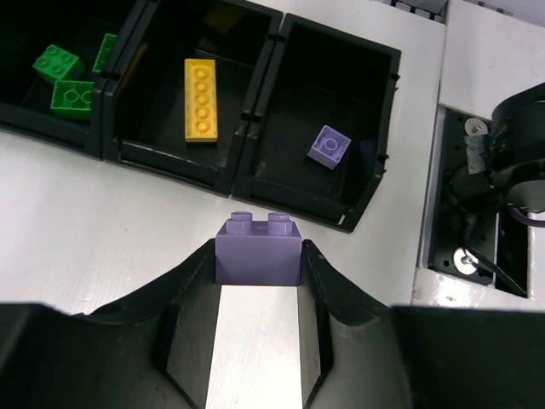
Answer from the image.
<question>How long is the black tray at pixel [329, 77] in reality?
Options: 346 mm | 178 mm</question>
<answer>178 mm</answer>
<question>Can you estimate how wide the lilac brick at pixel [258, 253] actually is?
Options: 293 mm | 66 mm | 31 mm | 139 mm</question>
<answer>31 mm</answer>
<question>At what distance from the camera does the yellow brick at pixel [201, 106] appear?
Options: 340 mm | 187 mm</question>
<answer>340 mm</answer>
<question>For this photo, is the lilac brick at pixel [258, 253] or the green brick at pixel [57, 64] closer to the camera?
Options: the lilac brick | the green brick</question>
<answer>the lilac brick</answer>
